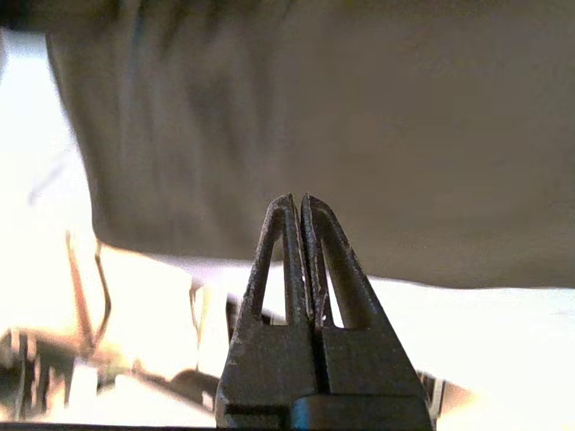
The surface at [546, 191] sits 7.2 inches from the camera.
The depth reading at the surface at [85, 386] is 22.0 inches.
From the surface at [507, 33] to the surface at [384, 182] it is 3.5 inches.
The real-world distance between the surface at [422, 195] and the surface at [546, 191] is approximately 2.2 inches.
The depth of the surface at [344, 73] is 8.5 inches.
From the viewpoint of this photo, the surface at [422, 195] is 8.4 inches away.
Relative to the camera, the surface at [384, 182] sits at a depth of 8.8 inches.
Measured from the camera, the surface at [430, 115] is 7.8 inches away.
